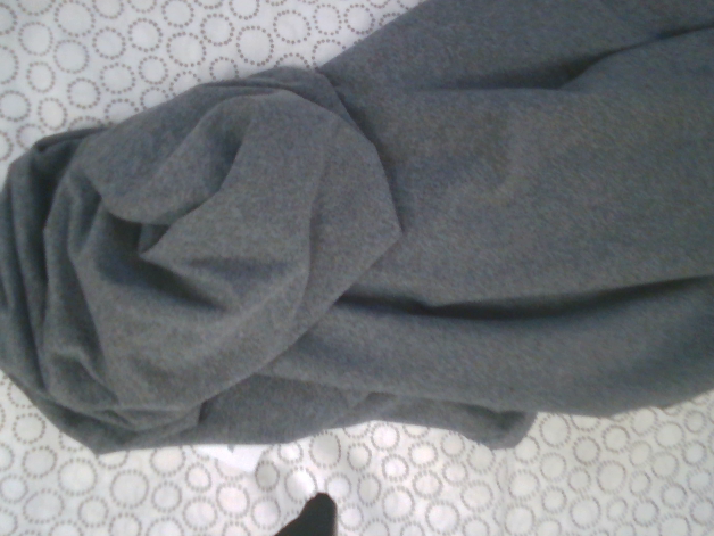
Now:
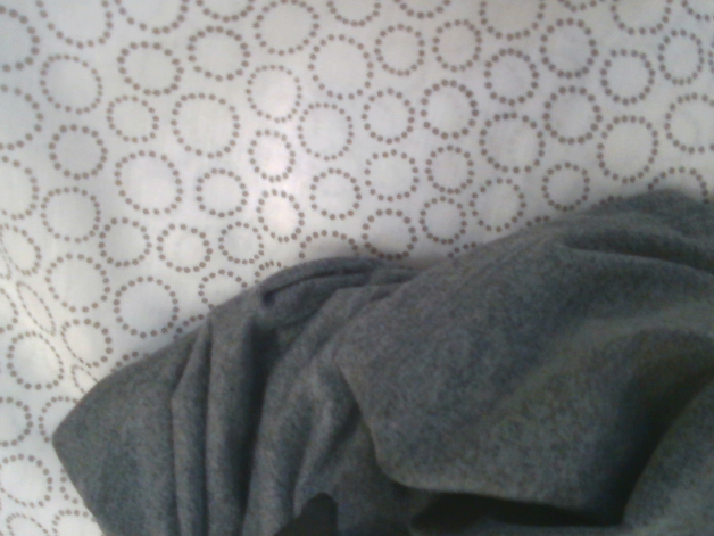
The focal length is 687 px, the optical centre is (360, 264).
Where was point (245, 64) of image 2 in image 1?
[11, 21]
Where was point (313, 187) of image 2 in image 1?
[68, 90]
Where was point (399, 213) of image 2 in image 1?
[126, 99]
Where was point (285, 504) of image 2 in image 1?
[67, 259]
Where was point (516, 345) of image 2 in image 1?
[176, 137]
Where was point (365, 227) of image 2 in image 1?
[106, 111]
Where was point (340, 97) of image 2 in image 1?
[74, 33]
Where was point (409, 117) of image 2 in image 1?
[120, 39]
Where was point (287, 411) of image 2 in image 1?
[60, 208]
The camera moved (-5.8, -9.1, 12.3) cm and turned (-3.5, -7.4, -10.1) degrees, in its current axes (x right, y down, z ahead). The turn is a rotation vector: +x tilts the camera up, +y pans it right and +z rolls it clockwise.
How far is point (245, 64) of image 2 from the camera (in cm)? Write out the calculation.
Same point in image 1: (11, 21)
Lens distortion: small
With the camera's turn undone = (11, 21) rotated by (3.5, 7.4, 10.1) degrees = (158, -62)
Parallax in y = -62 - 64 = -126 px
Pixels from centre = -62 - 264 = -326 px
Depth = (focal length · move down - pixels from centre · move ahead) / parallax = (687 · (-9.1) - (-326) · 12.3) / (-126) = (-6251.7 - (-4009.8)) / (-126) = -2241.9 / (-126) = 17.8 cm
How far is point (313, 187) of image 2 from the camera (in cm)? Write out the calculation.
Same point in image 1: (68, 90)
Lens distortion: small
With the camera's turn undone = (68, 90) rotated by (3.5, 7.4, 10.1) degrees = (200, 13)
Parallax in y = 13 - 187 = -174 px
Pixels from centre = 13 - 264 = -251 px
Depth = (focal length · move down - pixels from centre · move ahead) / parallax = (687 · (-9.1) - (-251) · 12.3) / (-174) = (-6251.7 - (-3087.3)) / (-174) = -3164.4 / (-174) = 18.2 cm
